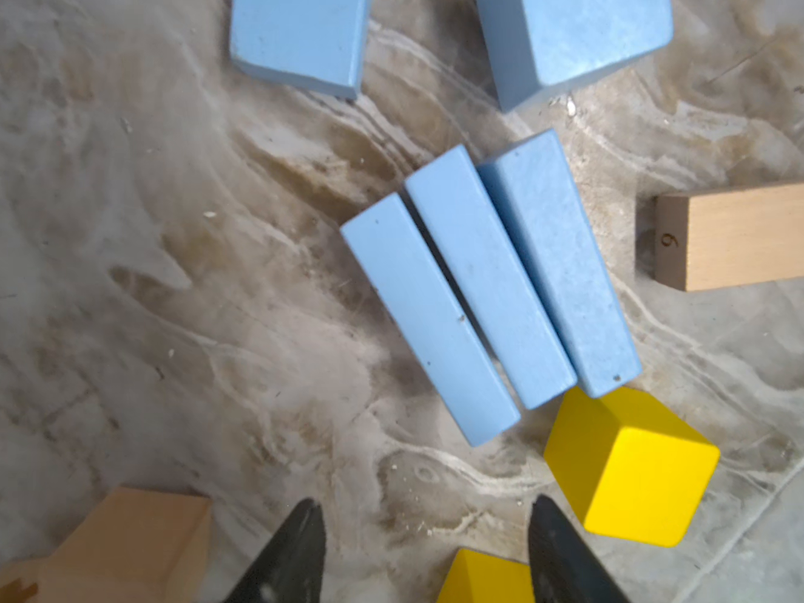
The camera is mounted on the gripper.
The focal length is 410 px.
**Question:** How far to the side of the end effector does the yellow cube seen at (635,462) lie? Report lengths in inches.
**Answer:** For the yellow cube seen at (635,462): 2.1 in to the right.

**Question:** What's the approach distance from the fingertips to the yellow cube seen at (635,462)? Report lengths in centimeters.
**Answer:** Roughly 1.1 cm.

